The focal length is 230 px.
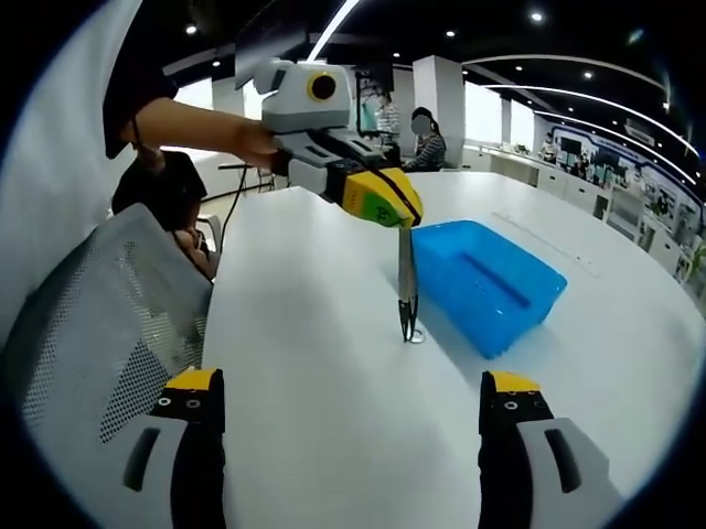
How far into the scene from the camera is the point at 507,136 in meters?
4.06

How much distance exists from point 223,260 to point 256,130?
0.753ft

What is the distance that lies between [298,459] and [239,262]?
286 millimetres

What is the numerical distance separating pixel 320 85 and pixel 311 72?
0.048 feet

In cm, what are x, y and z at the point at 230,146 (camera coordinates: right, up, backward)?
(-13.1, 13.0, -19.6)

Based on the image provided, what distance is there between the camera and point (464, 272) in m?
0.27

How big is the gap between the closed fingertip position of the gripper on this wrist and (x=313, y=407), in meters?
0.06

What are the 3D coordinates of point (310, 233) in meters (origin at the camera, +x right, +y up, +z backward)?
(-0.076, 0.063, -0.399)

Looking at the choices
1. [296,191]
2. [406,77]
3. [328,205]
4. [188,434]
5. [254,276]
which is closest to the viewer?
[188,434]

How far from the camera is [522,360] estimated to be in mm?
159

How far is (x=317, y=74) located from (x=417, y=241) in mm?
190

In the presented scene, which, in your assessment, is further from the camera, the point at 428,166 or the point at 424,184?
the point at 428,166

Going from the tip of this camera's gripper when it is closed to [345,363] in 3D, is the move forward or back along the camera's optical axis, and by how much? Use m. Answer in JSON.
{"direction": "forward", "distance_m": 0.056}

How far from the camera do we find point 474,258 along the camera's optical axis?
293 mm

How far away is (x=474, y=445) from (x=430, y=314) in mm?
136

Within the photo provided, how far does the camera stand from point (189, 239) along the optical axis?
74.2 cm

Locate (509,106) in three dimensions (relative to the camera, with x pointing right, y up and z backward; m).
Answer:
(3.726, 3.922, -3.626)

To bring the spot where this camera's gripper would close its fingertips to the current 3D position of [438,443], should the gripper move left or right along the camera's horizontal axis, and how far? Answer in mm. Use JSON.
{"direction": "right", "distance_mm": 53}

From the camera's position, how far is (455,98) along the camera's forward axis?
3104 mm

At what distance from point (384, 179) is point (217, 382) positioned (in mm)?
159

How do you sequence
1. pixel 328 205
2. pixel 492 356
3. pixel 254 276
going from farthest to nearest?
pixel 328 205 > pixel 254 276 > pixel 492 356

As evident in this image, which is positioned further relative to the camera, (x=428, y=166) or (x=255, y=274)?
(x=428, y=166)

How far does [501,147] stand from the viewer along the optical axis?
4056 millimetres

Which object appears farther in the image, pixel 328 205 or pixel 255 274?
pixel 328 205

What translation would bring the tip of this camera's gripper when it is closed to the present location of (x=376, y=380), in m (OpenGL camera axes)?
(0.013, -0.025, -0.041)

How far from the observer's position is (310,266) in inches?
12.09

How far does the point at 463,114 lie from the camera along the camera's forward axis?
3.32 m
